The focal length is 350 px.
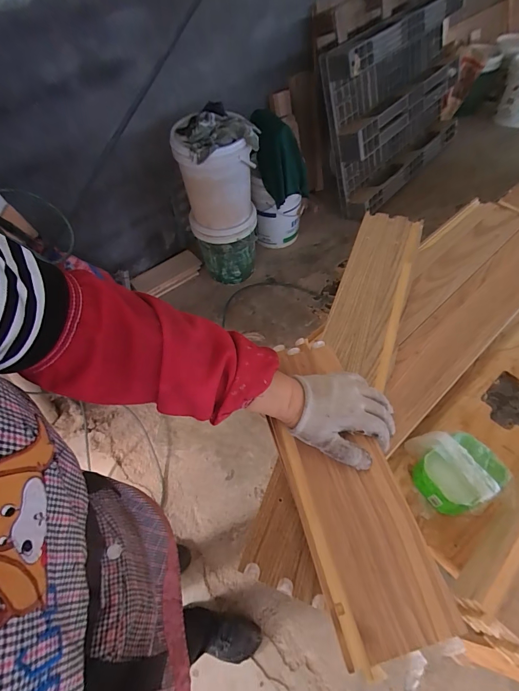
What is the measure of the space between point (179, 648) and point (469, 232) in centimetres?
94.6

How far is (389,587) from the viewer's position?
33.7 cm

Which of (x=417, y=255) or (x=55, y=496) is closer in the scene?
(x=55, y=496)

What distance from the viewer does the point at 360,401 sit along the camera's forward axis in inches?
16.39

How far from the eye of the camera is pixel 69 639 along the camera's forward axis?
232 mm

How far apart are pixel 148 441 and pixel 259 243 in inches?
49.54

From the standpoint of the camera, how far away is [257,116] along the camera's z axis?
1.44 meters

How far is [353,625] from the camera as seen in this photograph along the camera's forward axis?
32.5 centimetres

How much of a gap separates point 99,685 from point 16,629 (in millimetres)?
160

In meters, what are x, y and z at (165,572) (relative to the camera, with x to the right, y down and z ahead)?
(-0.173, 0.418, 0.639)

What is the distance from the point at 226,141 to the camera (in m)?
1.26

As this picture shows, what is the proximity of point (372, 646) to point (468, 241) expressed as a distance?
0.69 meters

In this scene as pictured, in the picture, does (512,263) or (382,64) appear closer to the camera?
(512,263)

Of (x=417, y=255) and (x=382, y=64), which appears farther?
(x=382, y=64)

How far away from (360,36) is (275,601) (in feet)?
7.62

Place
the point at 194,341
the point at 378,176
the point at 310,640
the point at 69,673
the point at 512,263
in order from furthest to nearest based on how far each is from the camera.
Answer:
the point at 378,176 → the point at 310,640 → the point at 512,263 → the point at 194,341 → the point at 69,673

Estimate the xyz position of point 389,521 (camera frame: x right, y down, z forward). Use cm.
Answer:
(13.8, 18.7, 36.8)

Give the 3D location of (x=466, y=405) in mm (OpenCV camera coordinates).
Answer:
(357, 104, 597)

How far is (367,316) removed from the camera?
565 mm

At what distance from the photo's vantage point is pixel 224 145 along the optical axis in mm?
1262

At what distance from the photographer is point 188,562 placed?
3.794 feet

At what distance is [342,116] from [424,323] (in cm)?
159.2

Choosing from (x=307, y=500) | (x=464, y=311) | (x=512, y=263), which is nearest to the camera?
(x=307, y=500)
